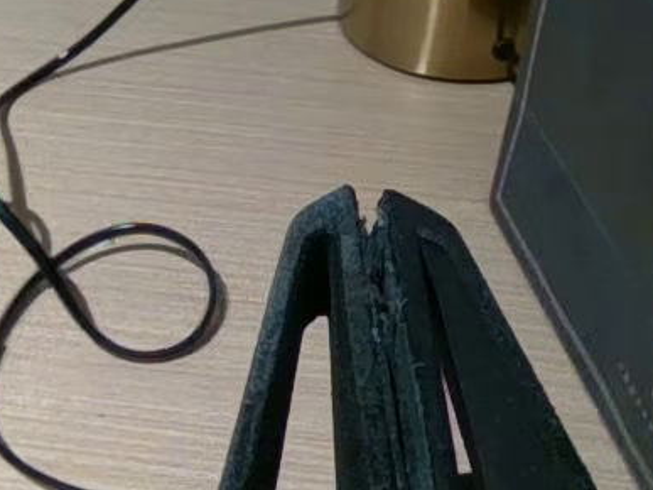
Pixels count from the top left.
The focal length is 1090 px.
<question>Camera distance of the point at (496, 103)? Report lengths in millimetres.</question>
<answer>555 mm.</answer>
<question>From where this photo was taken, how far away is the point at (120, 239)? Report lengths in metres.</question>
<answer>0.455 m, roughly.</answer>
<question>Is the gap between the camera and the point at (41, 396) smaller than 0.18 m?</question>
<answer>No</answer>
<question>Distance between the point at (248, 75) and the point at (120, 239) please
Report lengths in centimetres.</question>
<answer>Looks like 14.0 cm.</answer>
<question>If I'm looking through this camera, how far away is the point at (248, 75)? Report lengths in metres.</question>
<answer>Approximately 0.557 m.</answer>
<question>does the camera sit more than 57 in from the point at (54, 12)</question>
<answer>No</answer>
